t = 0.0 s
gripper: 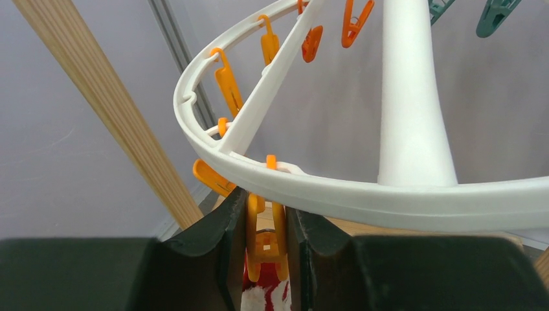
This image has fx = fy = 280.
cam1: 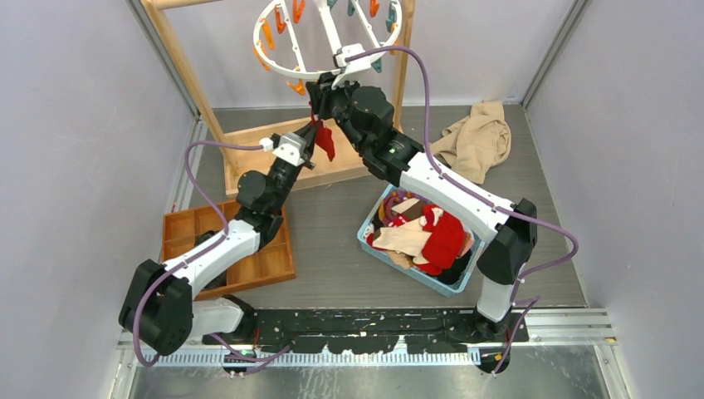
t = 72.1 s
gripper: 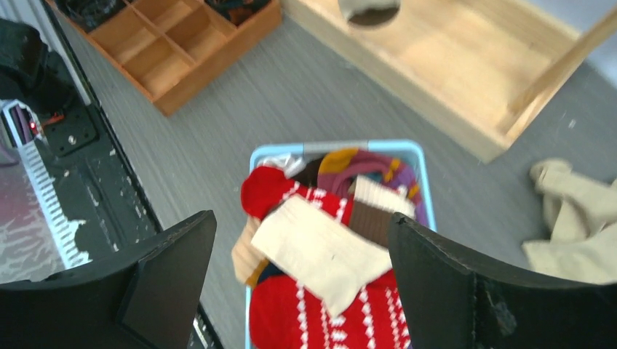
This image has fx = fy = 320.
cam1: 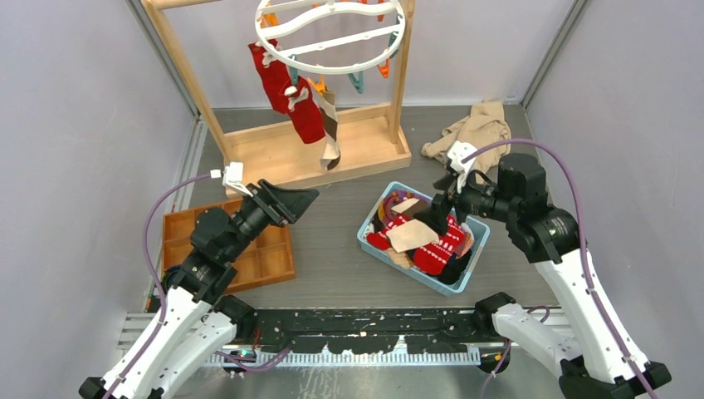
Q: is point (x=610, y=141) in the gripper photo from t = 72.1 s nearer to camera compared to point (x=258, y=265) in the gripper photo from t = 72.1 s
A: no
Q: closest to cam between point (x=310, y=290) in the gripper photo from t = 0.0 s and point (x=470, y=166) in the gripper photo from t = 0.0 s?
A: point (x=310, y=290) in the gripper photo from t = 0.0 s
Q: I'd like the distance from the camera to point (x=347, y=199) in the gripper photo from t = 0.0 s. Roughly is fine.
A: 9 centimetres
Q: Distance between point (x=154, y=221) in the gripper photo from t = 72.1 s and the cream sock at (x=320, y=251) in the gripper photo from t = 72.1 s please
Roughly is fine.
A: 27 centimetres
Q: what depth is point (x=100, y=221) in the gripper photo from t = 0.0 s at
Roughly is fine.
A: 60 centimetres
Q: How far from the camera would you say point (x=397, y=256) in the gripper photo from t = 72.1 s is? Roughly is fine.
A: 13 centimetres
